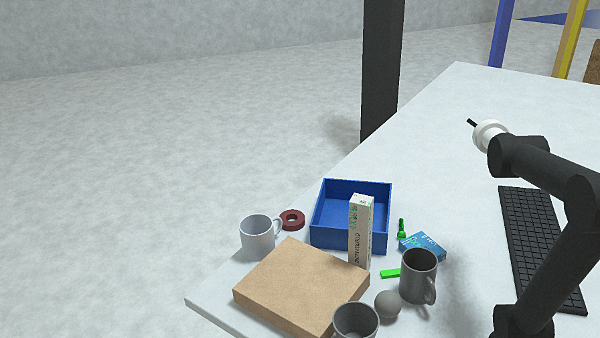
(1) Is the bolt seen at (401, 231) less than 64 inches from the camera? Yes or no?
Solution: yes
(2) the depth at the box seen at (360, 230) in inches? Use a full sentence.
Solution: The depth of the box seen at (360, 230) is 39.2 inches.
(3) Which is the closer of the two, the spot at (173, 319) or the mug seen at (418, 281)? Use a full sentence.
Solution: Out of the spot at (173, 319) and the mug seen at (418, 281), closest to the camera is the mug seen at (418, 281).
